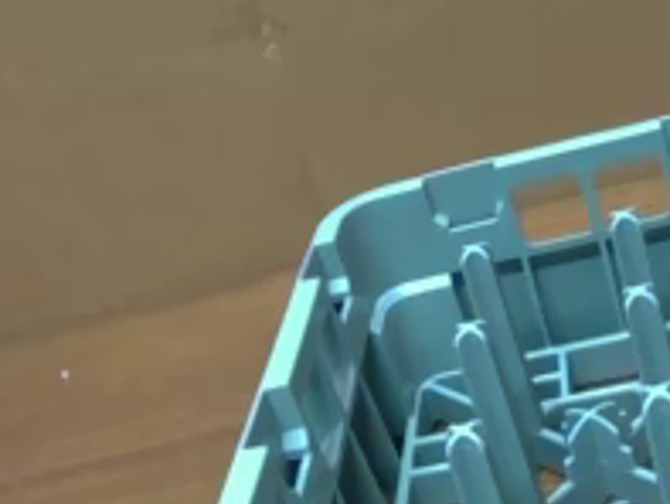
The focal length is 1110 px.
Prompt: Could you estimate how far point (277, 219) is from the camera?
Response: Depth: 66.0 cm.

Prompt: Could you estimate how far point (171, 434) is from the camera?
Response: Depth: 54.2 cm.

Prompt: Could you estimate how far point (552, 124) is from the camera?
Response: Depth: 61.2 cm.

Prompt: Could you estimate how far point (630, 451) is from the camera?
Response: Depth: 37.6 cm.

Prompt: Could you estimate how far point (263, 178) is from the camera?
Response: Depth: 64.9 cm.

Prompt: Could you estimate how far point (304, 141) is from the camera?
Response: Depth: 63.5 cm.

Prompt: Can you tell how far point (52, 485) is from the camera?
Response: Roughly 53.7 cm from the viewpoint.

